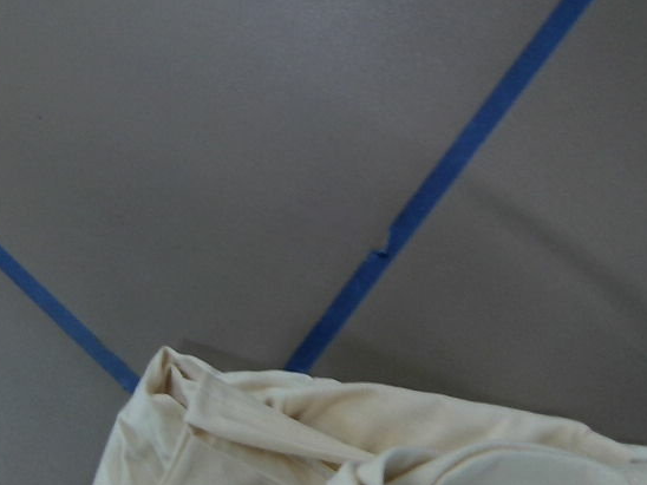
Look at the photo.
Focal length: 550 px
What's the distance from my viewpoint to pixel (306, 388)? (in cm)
23.5 cm.
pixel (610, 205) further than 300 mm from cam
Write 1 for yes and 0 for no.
0
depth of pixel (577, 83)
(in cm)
21.6 cm.
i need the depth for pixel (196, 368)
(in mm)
248 mm.
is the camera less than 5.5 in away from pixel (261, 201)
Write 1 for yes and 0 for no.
0
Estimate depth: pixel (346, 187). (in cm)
23.8 cm.
